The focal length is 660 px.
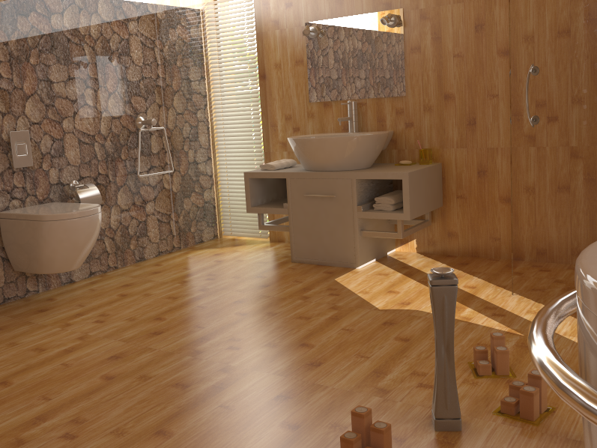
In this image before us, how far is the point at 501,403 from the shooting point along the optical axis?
2071 millimetres

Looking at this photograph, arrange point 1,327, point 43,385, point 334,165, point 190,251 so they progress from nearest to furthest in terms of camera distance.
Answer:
point 43,385 < point 1,327 < point 334,165 < point 190,251

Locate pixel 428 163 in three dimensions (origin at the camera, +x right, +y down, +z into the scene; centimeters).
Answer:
(78, -36, 400)

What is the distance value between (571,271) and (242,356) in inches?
66.0

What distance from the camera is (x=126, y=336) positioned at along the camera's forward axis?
2.96m

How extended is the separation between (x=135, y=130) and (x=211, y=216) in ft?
3.20

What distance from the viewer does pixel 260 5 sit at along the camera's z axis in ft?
14.9

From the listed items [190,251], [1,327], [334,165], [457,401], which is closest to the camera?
[457,401]

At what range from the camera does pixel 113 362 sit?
2664 millimetres

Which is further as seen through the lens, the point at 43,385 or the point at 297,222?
the point at 297,222

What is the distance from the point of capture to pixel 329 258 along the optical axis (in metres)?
4.03

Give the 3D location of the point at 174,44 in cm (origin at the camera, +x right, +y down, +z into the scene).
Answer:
(-86, -125, 458)

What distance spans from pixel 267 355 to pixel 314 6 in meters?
2.58

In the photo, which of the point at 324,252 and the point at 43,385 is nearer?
the point at 43,385

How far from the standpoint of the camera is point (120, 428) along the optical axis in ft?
6.88

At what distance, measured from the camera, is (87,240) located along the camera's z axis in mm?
3450

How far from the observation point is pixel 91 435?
2.06m

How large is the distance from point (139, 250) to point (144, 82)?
1.12 m

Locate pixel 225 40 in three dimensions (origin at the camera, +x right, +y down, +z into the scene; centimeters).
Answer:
(-53, -132, 476)

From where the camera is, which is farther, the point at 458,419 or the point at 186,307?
the point at 186,307

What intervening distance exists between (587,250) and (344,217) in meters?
2.75

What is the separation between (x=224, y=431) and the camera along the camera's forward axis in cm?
205

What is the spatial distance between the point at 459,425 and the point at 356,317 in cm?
111
